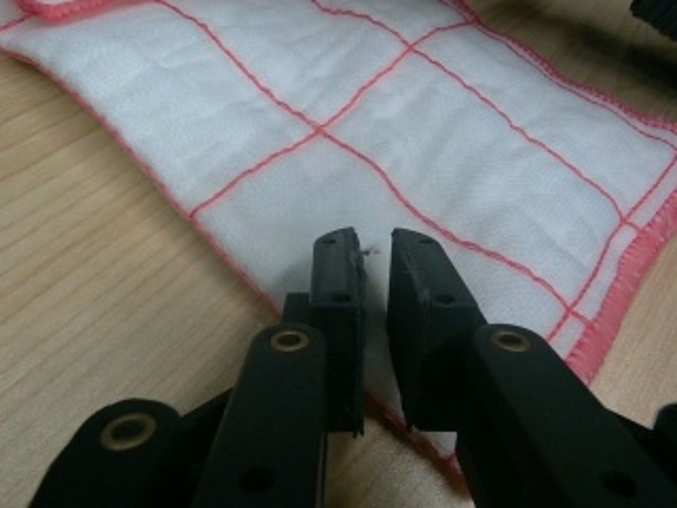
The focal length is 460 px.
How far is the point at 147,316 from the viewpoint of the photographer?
0.11 m

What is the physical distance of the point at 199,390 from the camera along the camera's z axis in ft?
0.33

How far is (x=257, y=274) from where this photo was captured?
115 mm

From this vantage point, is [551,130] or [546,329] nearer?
[546,329]

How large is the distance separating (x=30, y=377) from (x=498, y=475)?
0.10 metres

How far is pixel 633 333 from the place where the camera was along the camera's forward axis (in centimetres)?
12.2

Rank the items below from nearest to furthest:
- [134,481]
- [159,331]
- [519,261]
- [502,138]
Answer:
[134,481], [159,331], [519,261], [502,138]

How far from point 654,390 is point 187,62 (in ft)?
0.53

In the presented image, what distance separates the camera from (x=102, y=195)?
12.3 centimetres

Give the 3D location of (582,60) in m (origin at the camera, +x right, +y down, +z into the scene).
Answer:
(0.096, -0.076, 0.182)

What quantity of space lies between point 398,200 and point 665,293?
0.260 ft

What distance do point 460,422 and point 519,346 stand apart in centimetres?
1.6

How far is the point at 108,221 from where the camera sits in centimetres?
11.9

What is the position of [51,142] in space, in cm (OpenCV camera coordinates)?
(-8.2, -3.2, 12.9)

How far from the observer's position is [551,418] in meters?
0.06

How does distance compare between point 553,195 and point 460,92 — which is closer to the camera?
point 553,195

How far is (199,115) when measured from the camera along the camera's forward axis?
136 mm

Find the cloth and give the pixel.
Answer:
(411, 117)
